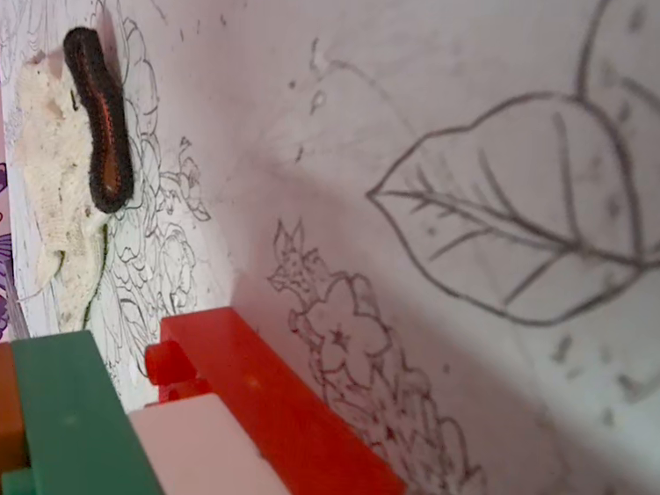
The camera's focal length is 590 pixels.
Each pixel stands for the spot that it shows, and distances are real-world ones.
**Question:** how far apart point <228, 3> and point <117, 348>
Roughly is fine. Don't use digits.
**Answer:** Sixteen centimetres

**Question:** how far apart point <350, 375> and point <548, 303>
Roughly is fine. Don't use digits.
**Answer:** Four centimetres

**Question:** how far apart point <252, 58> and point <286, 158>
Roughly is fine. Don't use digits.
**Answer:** Two centimetres

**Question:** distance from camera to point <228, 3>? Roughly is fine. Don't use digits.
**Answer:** Fourteen centimetres

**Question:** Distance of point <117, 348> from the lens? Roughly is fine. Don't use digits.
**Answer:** Twenty-five centimetres

